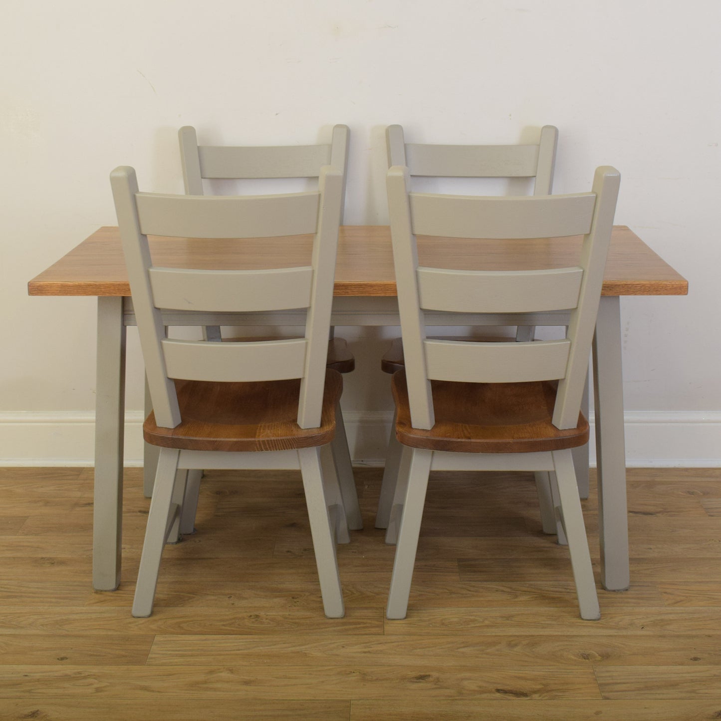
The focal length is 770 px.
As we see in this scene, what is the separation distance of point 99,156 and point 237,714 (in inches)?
54.7

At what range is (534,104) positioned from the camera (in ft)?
6.36

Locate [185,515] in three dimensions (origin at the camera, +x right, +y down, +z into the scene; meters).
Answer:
(-0.43, 0.38, 1.91)

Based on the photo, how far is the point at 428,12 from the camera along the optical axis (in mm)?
1869

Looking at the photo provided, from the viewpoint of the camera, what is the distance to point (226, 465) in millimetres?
1523

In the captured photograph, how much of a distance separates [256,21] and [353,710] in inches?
61.1

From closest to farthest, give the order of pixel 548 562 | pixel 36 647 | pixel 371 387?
pixel 36 647, pixel 548 562, pixel 371 387

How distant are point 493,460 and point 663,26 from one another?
3.84ft

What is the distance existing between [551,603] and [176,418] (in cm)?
88

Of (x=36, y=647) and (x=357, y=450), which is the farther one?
(x=357, y=450)

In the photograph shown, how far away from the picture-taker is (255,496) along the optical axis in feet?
6.88

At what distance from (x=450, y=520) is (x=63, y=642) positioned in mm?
943

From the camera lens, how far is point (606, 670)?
4.78 feet

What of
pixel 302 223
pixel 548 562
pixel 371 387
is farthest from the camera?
pixel 371 387

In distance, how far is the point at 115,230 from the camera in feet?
6.13

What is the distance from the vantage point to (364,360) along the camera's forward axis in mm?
2195

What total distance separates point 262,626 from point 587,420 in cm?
77

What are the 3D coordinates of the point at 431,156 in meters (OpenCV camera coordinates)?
(0.18, -0.50, 1.92)

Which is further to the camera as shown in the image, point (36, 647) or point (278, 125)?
point (278, 125)

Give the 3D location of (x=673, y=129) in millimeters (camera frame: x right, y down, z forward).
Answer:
(792, -584, 1958)

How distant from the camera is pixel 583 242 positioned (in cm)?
132

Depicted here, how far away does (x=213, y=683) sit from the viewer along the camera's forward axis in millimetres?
1431

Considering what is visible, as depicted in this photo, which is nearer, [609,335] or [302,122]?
[609,335]
